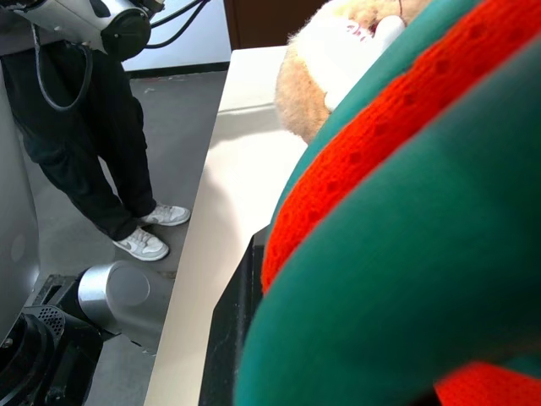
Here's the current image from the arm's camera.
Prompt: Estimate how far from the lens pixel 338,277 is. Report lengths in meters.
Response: ~0.056 m

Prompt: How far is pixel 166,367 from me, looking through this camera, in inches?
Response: ~10.0 in

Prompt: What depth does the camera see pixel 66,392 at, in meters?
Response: ~0.294 m

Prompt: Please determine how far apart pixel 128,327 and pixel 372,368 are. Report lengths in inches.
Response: ~16.2 in

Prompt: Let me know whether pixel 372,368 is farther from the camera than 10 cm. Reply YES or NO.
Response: NO

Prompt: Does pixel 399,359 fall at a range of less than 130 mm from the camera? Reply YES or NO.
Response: YES

